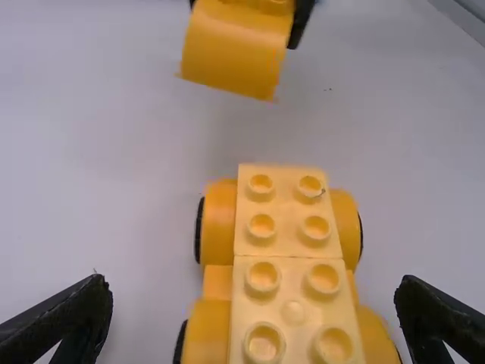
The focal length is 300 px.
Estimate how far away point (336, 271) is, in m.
0.08
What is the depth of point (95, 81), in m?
0.21
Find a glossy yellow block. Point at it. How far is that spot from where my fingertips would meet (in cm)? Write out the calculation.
Where the fingertips would meet: pixel (250, 292), depth ≈ 9.5 cm
Glossy yellow block: pixel (236, 39), depth ≈ 9.5 cm
Ahead = object depth - fingertip depth = 9.5 - 9.5 = 0.0 cm
Right of the fingertips ≈ -0.4 cm
Down from the fingertips ≈ -8.1 cm
Distance = √(ahead² + right² + down²) = √(0.0² + (-0.4)² + (-8.1)²) = 8.1 cm
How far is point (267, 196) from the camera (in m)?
0.10
